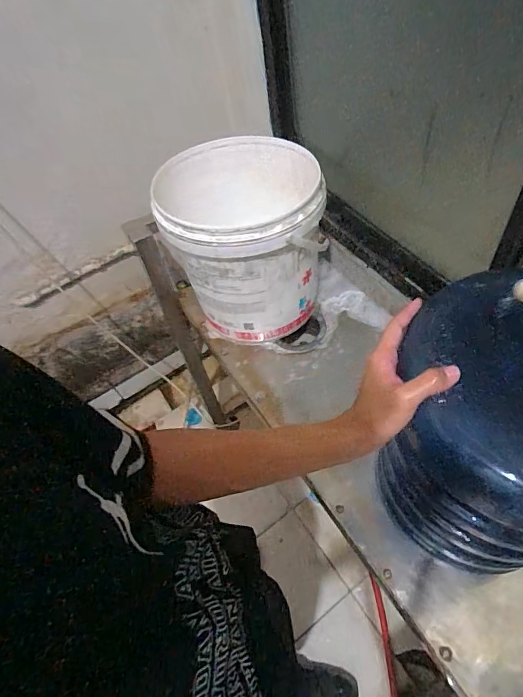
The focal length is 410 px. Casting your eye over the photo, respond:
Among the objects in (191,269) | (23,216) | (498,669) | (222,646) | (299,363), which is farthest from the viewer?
(23,216)

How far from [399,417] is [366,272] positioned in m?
0.748

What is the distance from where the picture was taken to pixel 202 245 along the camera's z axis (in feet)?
2.217

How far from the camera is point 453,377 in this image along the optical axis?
0.340 meters

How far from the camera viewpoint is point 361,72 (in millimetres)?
736

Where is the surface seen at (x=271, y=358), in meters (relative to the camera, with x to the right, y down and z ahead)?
(0.029, 0.018, 0.872)

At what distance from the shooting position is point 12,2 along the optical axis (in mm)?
790

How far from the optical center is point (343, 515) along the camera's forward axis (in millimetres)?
670

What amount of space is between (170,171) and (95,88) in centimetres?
28.4

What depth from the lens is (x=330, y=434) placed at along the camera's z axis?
15.01 inches

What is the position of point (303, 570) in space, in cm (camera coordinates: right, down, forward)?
(14.0, 67.8, 127.5)

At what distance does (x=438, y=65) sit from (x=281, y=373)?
0.618 metres

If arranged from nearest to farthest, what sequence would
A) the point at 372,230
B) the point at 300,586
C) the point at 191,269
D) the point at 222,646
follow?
the point at 222,646 < the point at 191,269 < the point at 372,230 < the point at 300,586

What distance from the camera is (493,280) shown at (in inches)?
15.25

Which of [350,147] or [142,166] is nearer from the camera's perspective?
[350,147]

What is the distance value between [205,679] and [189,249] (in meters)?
0.569

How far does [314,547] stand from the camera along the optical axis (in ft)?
4.250

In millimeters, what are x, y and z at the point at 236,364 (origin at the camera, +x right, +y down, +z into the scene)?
(-44, 30, 870)

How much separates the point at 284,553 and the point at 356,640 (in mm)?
307

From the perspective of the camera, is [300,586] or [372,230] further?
[300,586]

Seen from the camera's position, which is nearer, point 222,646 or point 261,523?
point 222,646

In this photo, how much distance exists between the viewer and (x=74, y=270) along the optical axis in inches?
49.86

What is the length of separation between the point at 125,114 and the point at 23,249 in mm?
466
